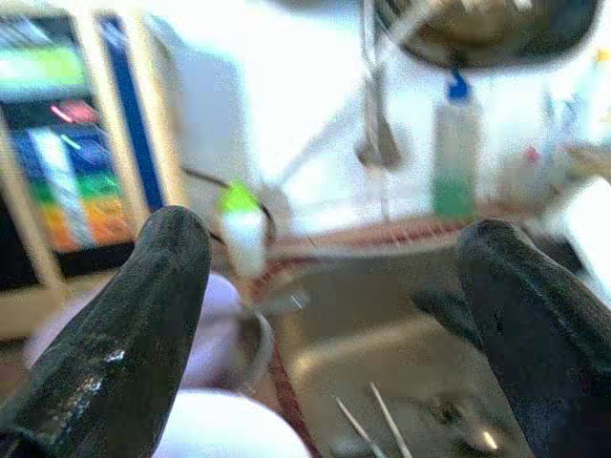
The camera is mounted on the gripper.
If I'm looking through this camera, how far away is pixel [390, 403], in mm? Roughly is fine. Approximately 471 mm.
Seen from the camera, which is farther off, pixel [315, 320] or pixel [503, 366]? Pixel [315, 320].
Which is nearer to us in this shot, pixel [558, 312] or pixel [316, 219]? Pixel [558, 312].
